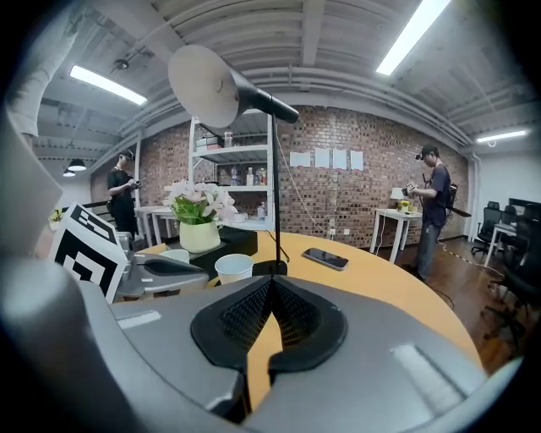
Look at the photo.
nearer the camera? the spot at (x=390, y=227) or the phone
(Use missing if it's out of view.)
phone
